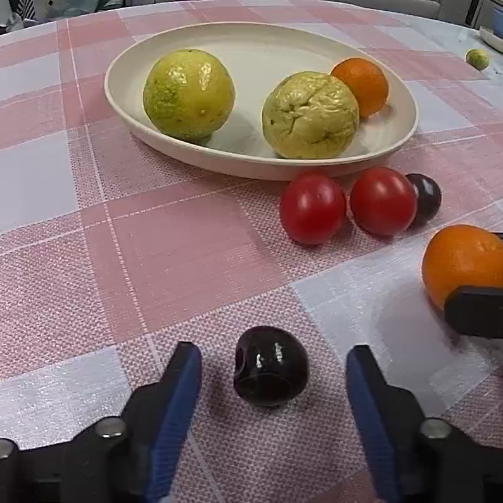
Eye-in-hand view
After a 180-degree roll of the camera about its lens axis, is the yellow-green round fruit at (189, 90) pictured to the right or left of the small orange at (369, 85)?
right
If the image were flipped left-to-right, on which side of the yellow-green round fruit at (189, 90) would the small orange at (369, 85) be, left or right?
left
